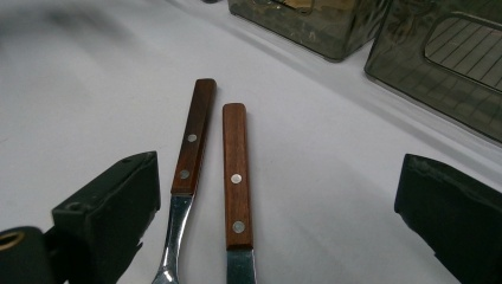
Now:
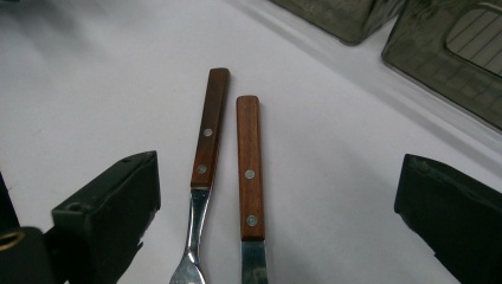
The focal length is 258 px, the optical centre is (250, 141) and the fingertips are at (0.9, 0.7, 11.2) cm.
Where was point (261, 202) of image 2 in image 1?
[248, 208]
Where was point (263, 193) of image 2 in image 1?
[250, 200]
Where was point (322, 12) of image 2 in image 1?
[306, 33]
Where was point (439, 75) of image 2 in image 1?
[422, 85]
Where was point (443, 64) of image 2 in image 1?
[425, 74]
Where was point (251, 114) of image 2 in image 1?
[238, 120]
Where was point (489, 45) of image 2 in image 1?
[468, 56]
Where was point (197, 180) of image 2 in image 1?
[178, 186]
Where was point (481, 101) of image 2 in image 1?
[462, 109]
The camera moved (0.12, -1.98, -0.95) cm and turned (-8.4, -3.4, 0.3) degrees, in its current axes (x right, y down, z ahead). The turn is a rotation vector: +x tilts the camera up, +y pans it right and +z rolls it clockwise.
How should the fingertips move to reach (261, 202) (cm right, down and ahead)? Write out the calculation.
In image 1: (248, 208)
Lens distortion: small
Corrected for the turn = (248, 208) rotated by (8.4, 3.4, -0.3) degrees = (263, 169)
Parallax in y = 169 - 202 = -33 px
Pixels from centre = 169 - 141 = 28 px
Depth = (focal length * move down - pixels from centre * move ahead) / parallax = (258 * (-1.98) - 28 * (-0.95)) / (-33) = (-510.84 - (-26.6)) / (-33) = -484.24 / (-33) = 14.7 cm
Right of the camera = (x - centre x) * depth / focal length = (261 - 250) * 14.7 / 258 = 0.6 cm
Down from the camera = (y - centre y) * depth / focal length = (202 - 141) * 14.7 / 258 = 3.5 cm
From the fingertips = (right, down, depth) - fingertips = (0.6, 3.5, 14.7) - (0.9, 0.7, 11.2) = (-0.3, 2.8, 3.5) cm
Between the fingers? no
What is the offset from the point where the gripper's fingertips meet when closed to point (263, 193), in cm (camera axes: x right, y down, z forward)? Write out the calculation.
In image 1: (250, 200)
Lens distortion: small
Corrected for the turn = (250, 200) rotated by (8.4, 3.4, -0.3) degrees = (265, 161)
Parallax in y = 161 - 193 = -32 px
Pixels from centre = 161 - 141 = 20 px
Depth = (focal length * move down - pixels from centre * move ahead) / parallax = (258 * (-1.98) - 20 * (-0.95)) / (-32) = (-510.84 - (-19)) / (-32) = -491.84 / (-32) = 15.4 cm
Right of the camera = (x - centre x) * depth / focal length = (263 - 250) * 15.4 / 258 = 0.8 cm
Down from the camera = (y - centre y) * depth / focal length = (193 - 141) * 15.4 / 258 = 3.1 cm
From the fingertips = (right, down, depth) - fingertips = (0.8, 3.1, 15.4) - (0.9, 0.7, 11.2) = (-0.1, 2.4, 4.2) cm
Between the fingers? no
